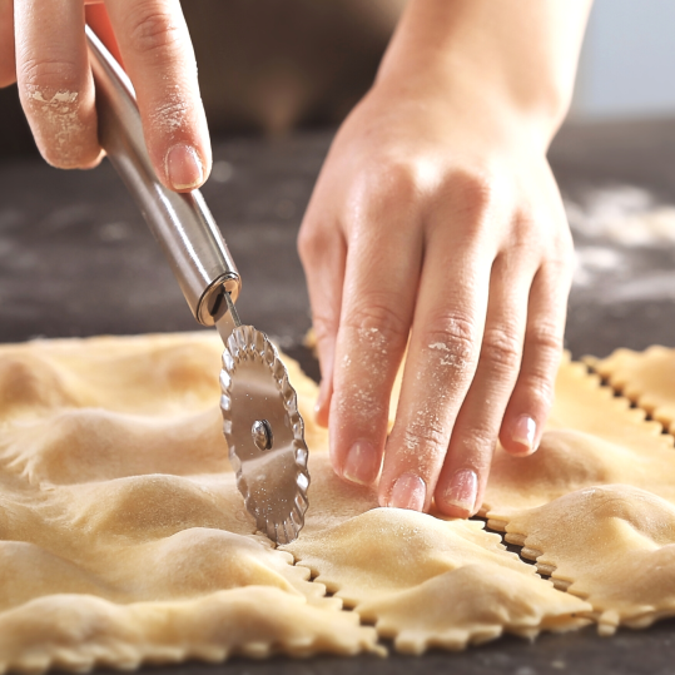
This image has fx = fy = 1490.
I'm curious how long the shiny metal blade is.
about 5.2 centimeters

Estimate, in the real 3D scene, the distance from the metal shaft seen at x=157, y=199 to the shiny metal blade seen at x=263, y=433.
about 6.1 centimeters

